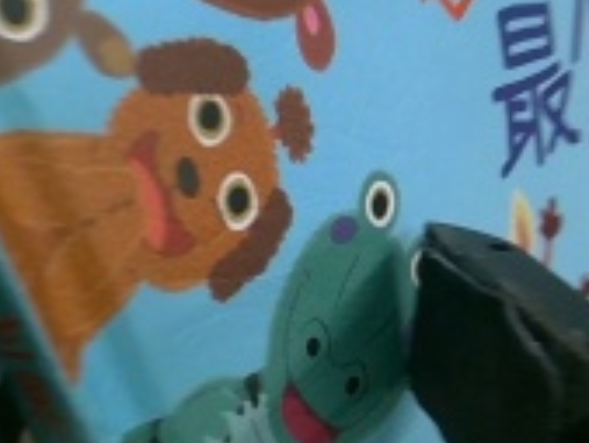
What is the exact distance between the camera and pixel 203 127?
0.258 feet

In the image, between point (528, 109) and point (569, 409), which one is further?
point (528, 109)

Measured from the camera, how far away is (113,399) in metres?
0.069

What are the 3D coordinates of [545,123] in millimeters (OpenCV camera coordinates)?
(42, -16, 138)

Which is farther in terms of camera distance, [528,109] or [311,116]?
[528,109]

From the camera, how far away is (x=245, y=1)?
0.083 metres

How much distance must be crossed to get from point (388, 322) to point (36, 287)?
0.165 feet

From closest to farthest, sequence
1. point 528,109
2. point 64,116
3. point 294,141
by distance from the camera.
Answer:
point 64,116 < point 294,141 < point 528,109

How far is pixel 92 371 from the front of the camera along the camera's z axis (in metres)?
0.068

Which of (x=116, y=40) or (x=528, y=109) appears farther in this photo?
(x=528, y=109)

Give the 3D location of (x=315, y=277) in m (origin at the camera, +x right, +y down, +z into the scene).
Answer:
(0.002, 0.007, 0.091)

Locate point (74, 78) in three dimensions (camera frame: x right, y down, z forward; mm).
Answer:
(-20, -13, 67)

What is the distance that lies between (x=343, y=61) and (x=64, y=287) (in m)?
0.046

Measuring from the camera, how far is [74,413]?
0.221 feet

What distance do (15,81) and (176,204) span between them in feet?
0.067

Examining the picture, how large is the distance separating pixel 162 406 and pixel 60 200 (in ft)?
0.075

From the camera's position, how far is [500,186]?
124mm

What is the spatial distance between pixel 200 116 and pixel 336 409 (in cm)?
4.0

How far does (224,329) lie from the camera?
0.080 meters

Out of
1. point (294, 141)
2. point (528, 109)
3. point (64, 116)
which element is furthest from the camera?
point (528, 109)

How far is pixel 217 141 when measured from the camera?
8.0cm

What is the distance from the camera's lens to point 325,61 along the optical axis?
9.2 cm
